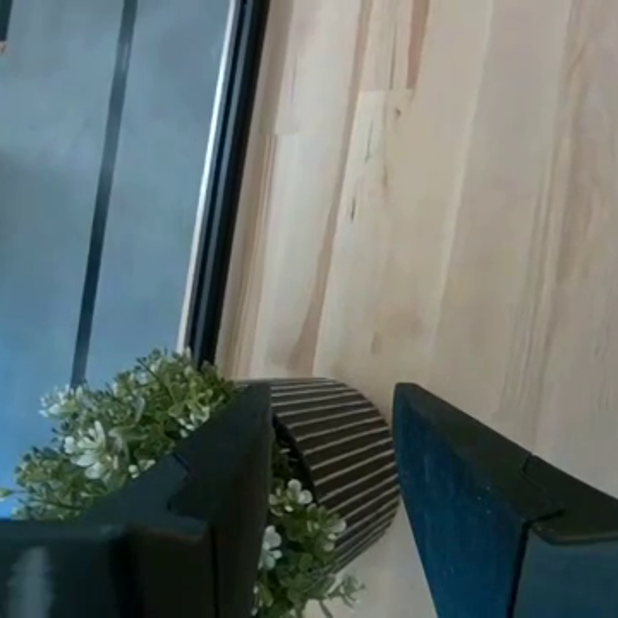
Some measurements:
How far does the hand have to reach forward to get level with the potted plant at (122, 423)? -> The potted plant at (122, 423) is 113 mm ahead.
wrist cam: the potted plant at (122, 423) above or below the jaws' center line, how far -> Shift 71 mm down to line up.
How far laterally do the gripper fingers have to travel to be aligned with the potted plant at (122, 423)? -> About 82 mm left, I think.
